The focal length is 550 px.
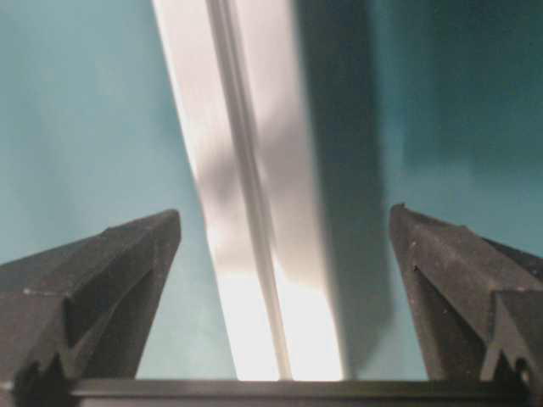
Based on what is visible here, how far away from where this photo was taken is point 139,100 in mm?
196

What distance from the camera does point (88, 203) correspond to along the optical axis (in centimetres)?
21.1

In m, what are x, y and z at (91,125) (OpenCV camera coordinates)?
(-0.064, -0.031, 0.201)

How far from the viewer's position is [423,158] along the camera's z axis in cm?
19.8

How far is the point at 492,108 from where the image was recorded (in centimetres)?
19.1

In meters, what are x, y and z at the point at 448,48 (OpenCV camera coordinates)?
(0.061, -0.055, 0.185)

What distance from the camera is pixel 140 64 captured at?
0.192 meters

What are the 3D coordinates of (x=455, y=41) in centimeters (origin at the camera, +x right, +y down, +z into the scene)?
(6.3, -5.7, 18.4)

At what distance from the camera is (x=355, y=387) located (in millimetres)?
76

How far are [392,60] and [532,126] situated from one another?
5.5 centimetres

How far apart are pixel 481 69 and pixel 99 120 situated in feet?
0.442

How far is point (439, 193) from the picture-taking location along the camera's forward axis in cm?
20.2

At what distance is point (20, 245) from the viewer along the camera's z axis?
0.718 feet

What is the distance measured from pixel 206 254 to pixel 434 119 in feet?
0.321

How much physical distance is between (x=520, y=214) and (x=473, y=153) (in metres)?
0.030

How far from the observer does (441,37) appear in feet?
0.604

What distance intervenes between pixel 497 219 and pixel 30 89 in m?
0.176
